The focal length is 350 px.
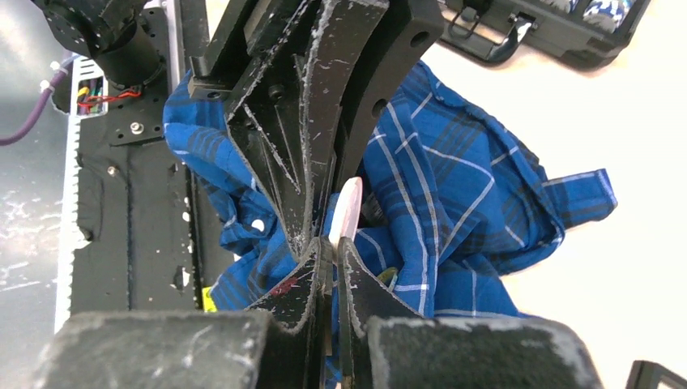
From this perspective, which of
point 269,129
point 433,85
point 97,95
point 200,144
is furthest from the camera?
point 97,95

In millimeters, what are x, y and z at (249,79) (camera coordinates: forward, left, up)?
(144, 39, 48)

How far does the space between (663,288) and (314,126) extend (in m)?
0.390

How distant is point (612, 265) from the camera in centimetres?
34.0

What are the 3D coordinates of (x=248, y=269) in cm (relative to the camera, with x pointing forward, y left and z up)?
(26.4, 7.2, -5.5)

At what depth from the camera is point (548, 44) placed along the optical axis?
415mm

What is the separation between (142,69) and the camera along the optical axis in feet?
1.280

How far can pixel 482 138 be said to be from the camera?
0.341m

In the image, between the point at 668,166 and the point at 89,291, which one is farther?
the point at 668,166

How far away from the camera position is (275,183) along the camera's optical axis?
168mm

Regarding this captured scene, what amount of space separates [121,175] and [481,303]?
0.370 m

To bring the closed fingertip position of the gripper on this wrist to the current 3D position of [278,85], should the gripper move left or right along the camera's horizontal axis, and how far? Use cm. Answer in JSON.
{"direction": "left", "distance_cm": 2.3}

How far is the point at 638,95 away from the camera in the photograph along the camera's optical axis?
16.15 inches

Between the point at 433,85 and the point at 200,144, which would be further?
the point at 433,85

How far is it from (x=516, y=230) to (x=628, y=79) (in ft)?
0.880

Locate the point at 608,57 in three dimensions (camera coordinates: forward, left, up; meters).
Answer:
(0.388, -0.296, 0.157)

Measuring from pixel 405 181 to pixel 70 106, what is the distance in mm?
401

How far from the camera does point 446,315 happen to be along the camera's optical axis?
250 mm

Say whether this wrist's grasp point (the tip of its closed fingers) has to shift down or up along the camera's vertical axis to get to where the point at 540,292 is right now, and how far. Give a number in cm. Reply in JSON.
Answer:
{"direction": "down", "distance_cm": 7.1}

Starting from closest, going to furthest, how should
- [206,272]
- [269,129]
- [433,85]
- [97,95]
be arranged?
[269,129] → [206,272] → [433,85] → [97,95]

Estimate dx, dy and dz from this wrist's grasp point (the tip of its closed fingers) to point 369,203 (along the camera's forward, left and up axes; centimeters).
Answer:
(13.1, -2.5, 1.5)

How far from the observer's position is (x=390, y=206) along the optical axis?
0.860 feet

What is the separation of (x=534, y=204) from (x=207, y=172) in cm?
29.6

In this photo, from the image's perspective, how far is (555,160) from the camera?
38.0 cm

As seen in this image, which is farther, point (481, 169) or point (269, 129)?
point (481, 169)

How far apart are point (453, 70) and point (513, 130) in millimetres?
103

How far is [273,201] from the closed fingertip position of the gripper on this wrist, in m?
0.042
